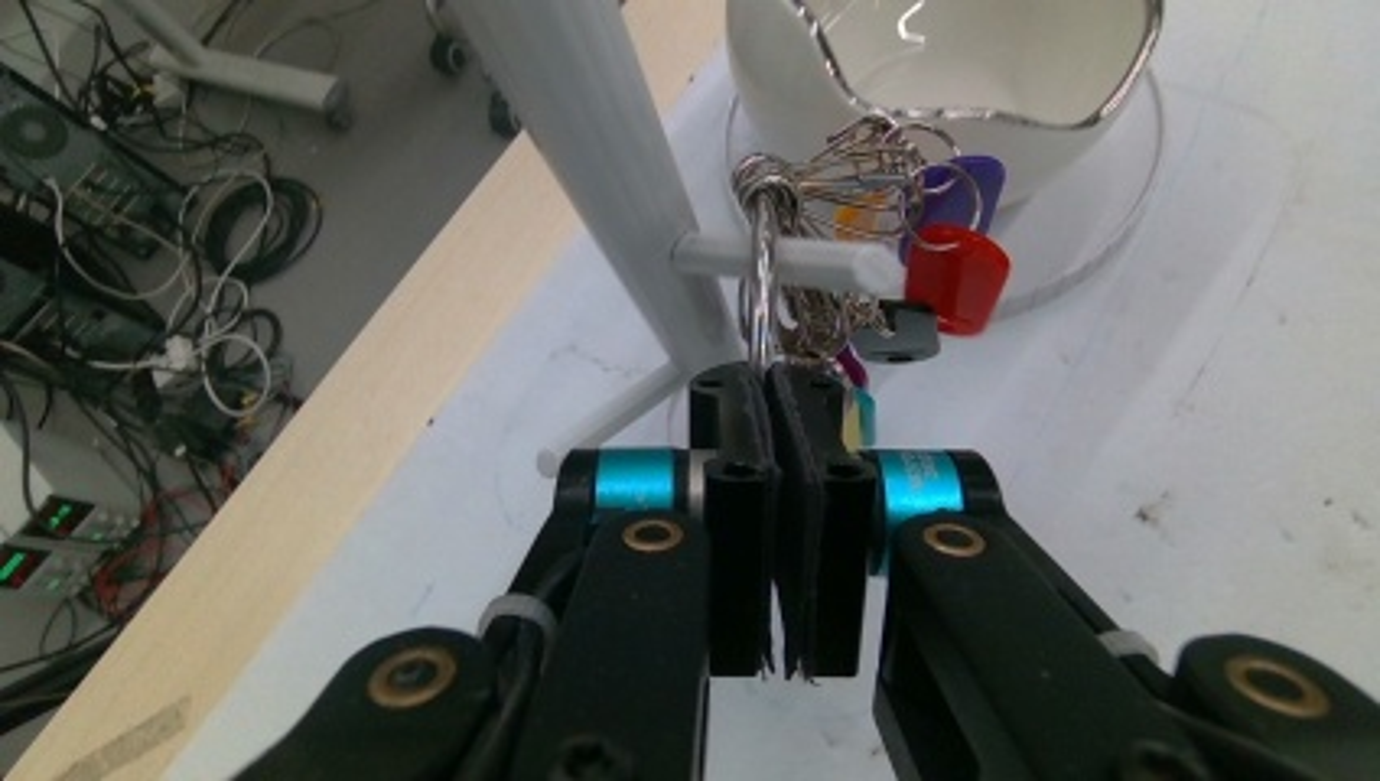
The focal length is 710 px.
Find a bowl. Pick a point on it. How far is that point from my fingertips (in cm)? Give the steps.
Where the fingertips would meet: at (754, 430), depth ≈ 11.2 cm
Bowl: at (1007, 73), depth ≈ 26.0 cm
Forward = object depth - fingertip depth = 26.0 - 11.2 = 14.8 cm
Right of the fingertips ≈ 10.8 cm
Down from the fingertips ≈ -12.4 cm
Total distance = sqrt(forward^2 + right^2 + down^2) = sqrt(14.8^2 + 10.8^2 + (-12.4)^2) = 22.1 cm
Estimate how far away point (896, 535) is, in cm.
7.3
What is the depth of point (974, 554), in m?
0.068
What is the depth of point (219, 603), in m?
0.303
